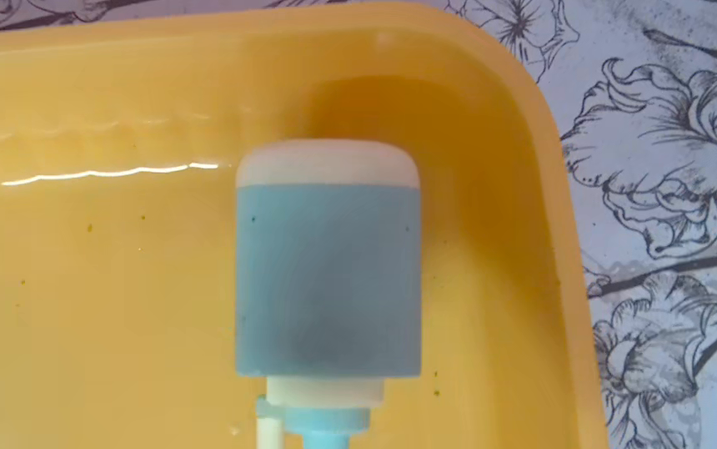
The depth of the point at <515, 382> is 0.20 meters.
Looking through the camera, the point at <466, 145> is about 0.21 meters away.
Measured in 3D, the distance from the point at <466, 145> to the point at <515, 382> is 0.08 meters.
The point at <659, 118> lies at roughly 0.26 meters from the camera.
